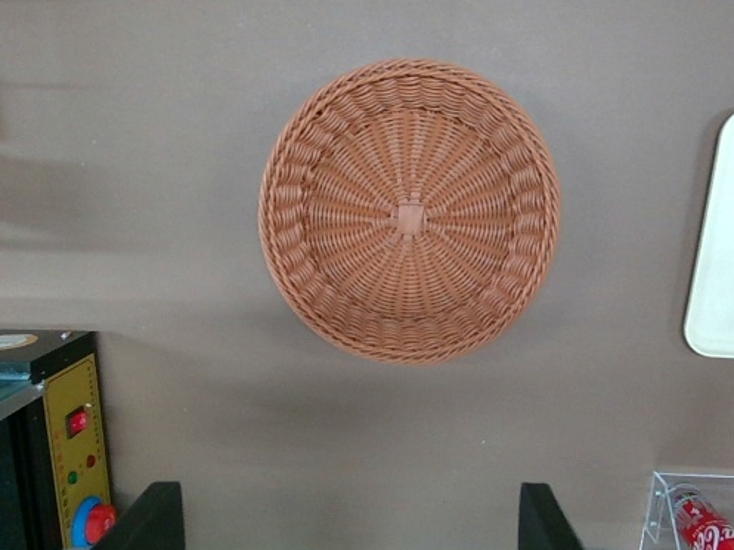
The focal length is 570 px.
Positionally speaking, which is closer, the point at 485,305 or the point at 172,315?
the point at 485,305

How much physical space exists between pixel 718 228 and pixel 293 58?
476 mm

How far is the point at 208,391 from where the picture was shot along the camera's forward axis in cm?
66.1

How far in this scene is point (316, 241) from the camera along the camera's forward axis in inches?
24.03

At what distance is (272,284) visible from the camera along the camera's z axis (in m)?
0.635

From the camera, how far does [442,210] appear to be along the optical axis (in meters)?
0.599

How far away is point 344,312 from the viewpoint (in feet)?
1.983

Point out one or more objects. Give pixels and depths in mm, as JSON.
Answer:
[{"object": "basket", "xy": [409, 212], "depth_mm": 601}]

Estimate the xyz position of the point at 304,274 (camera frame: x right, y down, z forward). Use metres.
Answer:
(-0.064, 0.000, 0.599)

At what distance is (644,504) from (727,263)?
29.6 centimetres

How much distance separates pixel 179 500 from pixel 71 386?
20.35 inches

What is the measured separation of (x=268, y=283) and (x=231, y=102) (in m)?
0.190

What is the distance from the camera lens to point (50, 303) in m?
0.656

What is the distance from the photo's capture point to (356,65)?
590 mm

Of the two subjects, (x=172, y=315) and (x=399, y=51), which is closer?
(x=399, y=51)

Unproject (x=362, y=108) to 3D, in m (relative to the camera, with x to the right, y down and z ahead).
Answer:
(-0.004, -0.163, 0.574)

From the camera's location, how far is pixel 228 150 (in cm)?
61.4

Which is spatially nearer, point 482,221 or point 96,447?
point 482,221
